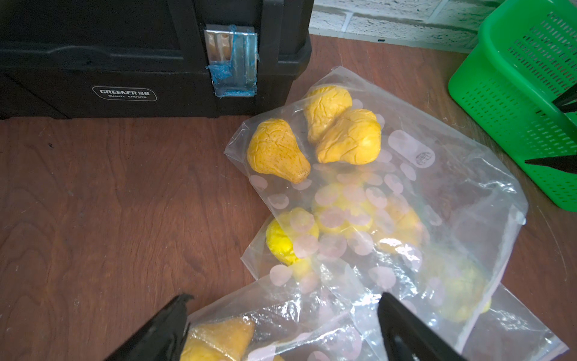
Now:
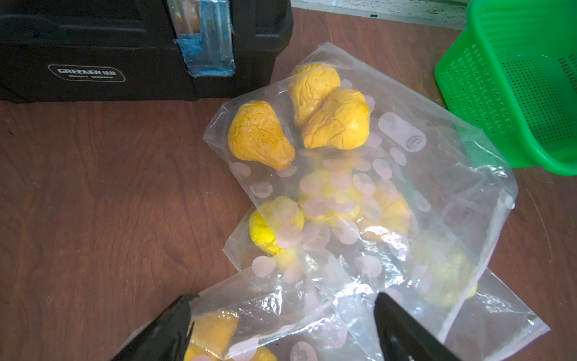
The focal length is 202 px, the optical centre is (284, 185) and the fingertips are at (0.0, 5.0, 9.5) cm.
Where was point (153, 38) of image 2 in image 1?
[188, 64]
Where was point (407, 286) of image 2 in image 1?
[421, 297]
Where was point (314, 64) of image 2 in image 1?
[328, 86]
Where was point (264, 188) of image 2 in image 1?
[281, 199]
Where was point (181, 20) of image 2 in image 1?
[215, 49]
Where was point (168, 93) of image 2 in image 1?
[193, 111]
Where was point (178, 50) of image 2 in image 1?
[208, 75]
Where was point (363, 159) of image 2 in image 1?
[375, 174]
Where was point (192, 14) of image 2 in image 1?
[225, 45]
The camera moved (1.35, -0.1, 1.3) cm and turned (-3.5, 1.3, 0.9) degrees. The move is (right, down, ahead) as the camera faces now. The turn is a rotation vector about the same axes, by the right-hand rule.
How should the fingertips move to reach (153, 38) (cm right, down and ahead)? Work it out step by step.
Same point in image 1: (188, 64)
Lens distortion: small
Corrected for the turn = (188, 64) rotated by (3.5, -1.3, -0.9) degrees = (176, 47)
Disparity in x = 176 - 153 = 23 px
Pixels from centre = 176 - 284 = -108 px
Depth = (focal length * move right - pixels from centre * move ahead) / disparity = (202 * 1.35 - (-108) * 1.3) / 23 = (272.7 - (-140.4)) / 23 = 413.1 / 23 = 18.0 cm
Right of the camera ~ -11.7 cm
Down from the camera ~ -12.3 cm
From the fingertips = (right, down, depth) - fingertips = (-11.7, -12.3, 18.0) - (0.0, 5.0, 9.5) = (-11.7, -17.3, 8.5) cm
Would closing now pinch that exact spot? no
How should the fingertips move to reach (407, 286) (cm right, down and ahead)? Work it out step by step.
Same point in image 1: (421, 297)
Lens distortion: small
Corrected for the turn = (421, 297) rotated by (3.5, -1.3, -0.9) degrees = (412, 278)
Disparity in y = 278 - 286 = -8 px, too small to triangulate
Depth by eye ~ 21.0 cm
Right of the camera ~ 12.8 cm
Down from the camera ~ 9.8 cm
From the fingertips = (right, down, depth) - fingertips = (12.8, 9.8, 21.0) - (0.0, 5.0, 9.5) = (12.8, 4.8, 11.5) cm
Would closing now pinch that exact spot? no
